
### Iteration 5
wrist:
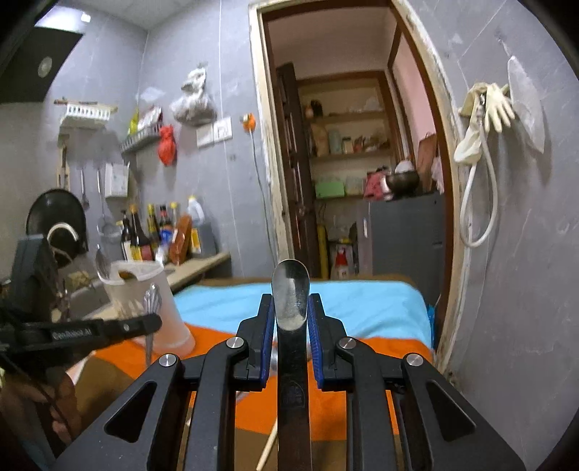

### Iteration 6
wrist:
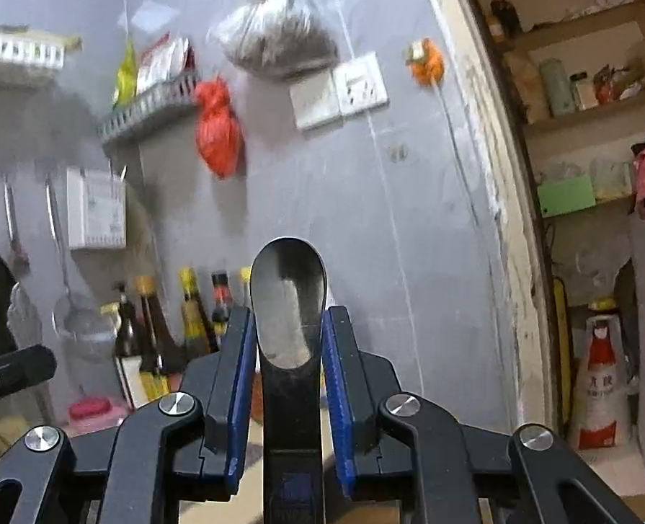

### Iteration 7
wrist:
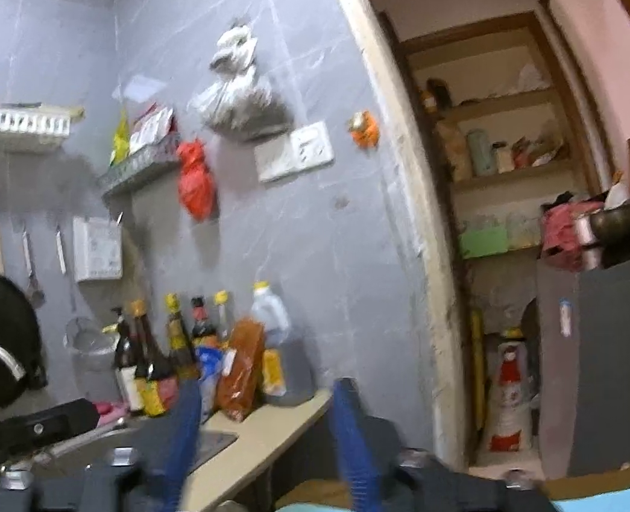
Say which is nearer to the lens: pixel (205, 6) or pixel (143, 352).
pixel (143, 352)
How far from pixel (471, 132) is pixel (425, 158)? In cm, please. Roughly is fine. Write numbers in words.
one hundred thirty-three centimetres
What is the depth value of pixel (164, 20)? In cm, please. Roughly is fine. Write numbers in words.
eighty-nine centimetres
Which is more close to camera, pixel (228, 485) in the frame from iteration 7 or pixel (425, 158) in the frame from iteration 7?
pixel (228, 485) in the frame from iteration 7
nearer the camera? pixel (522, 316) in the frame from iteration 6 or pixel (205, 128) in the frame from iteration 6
pixel (522, 316) in the frame from iteration 6
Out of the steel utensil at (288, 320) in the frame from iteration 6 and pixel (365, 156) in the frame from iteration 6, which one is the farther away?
pixel (365, 156) in the frame from iteration 6
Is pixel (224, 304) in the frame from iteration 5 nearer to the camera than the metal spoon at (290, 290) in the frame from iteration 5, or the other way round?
the metal spoon at (290, 290) in the frame from iteration 5
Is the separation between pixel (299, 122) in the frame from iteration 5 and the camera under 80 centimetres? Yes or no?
no
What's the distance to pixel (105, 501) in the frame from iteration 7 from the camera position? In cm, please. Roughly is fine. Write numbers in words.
six centimetres
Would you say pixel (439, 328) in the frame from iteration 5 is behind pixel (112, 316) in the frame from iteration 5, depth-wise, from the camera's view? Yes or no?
yes
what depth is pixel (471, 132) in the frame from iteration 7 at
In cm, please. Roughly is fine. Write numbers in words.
one hundred seventy-seven centimetres
